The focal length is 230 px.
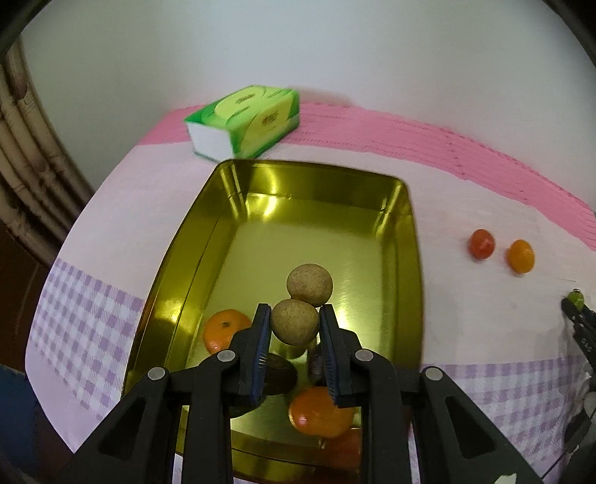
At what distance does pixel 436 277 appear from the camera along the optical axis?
189 mm

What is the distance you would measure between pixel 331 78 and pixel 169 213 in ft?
1.112

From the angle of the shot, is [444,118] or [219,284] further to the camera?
[444,118]

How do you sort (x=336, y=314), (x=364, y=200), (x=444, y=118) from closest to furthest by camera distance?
(x=336, y=314)
(x=364, y=200)
(x=444, y=118)

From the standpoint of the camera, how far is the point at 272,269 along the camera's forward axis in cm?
19.7

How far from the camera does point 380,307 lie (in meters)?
0.176

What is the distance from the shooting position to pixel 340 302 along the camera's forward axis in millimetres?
180

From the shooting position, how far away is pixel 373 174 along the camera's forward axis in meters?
0.193

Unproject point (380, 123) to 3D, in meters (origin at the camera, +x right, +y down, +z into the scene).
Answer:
(0.137, -0.197, 0.338)

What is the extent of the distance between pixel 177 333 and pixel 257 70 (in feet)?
1.408

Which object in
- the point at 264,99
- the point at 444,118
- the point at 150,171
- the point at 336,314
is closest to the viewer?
the point at 336,314

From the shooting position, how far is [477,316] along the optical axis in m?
0.164

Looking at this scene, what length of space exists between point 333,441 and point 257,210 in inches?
8.31

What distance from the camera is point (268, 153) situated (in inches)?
11.59

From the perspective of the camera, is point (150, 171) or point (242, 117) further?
point (150, 171)

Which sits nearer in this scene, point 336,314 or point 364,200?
point 336,314

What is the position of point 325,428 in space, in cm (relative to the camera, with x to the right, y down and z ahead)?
(1.6, 10.4, 10.1)

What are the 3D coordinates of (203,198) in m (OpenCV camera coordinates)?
(-0.081, -0.038, 0.187)

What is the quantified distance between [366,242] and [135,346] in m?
0.206

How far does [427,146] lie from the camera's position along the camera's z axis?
30.6 centimetres

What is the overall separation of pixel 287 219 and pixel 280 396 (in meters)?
0.157

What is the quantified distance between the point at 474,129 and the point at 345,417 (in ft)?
1.629

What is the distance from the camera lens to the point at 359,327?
16.8 centimetres
